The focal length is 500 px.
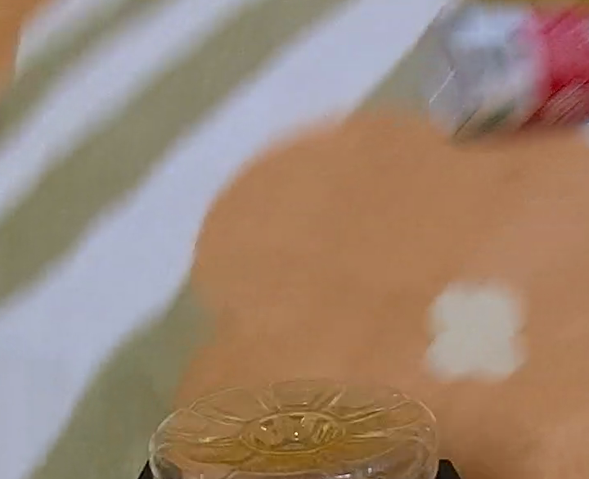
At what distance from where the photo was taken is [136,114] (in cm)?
28.3

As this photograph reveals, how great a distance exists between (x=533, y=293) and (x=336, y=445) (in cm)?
13.7

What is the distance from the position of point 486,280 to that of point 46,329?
0.190 metres

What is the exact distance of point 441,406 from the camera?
0.560 ft

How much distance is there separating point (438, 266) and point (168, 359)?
115mm

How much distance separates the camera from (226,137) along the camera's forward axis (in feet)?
0.854

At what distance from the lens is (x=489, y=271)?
0.199 metres

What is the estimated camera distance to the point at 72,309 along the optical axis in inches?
8.26

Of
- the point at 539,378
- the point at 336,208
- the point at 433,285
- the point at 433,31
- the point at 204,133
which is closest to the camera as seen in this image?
the point at 539,378

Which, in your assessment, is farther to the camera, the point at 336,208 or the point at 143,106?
the point at 143,106

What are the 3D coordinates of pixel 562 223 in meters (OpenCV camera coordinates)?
(0.120, -0.012, 0.208)

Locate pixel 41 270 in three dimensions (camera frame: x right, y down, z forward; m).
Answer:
(-0.122, 0.010, 0.224)

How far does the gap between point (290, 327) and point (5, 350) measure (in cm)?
13.1

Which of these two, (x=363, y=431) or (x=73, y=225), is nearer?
(x=363, y=431)

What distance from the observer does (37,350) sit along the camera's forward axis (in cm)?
19.9

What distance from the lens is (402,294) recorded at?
197 millimetres

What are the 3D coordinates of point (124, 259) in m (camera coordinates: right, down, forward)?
(-0.076, 0.007, 0.221)

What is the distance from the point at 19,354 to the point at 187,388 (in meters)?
0.084

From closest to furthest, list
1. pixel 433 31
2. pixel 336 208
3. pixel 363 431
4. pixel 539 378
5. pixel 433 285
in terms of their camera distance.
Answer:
pixel 363 431
pixel 539 378
pixel 433 285
pixel 336 208
pixel 433 31

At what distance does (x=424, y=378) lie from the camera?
177 millimetres

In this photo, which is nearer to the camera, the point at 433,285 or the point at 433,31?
the point at 433,285

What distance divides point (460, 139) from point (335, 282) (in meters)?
0.103

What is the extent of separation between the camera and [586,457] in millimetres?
153
